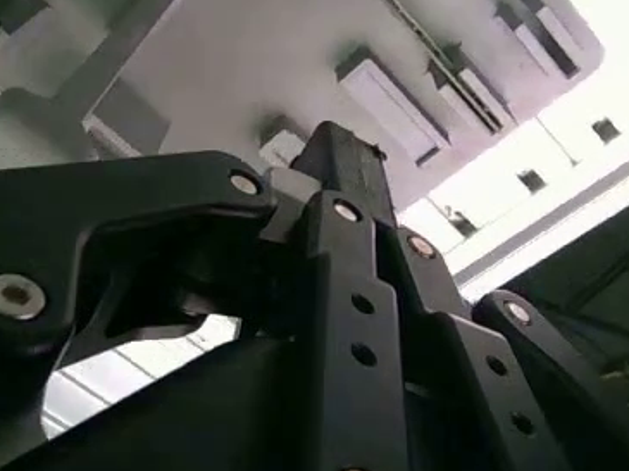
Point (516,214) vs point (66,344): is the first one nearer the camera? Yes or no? no
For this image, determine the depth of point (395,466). 72 millimeters
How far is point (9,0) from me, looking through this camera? 269 millimeters
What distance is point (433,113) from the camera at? 300 millimeters
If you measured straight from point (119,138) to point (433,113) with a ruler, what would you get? 135 millimeters
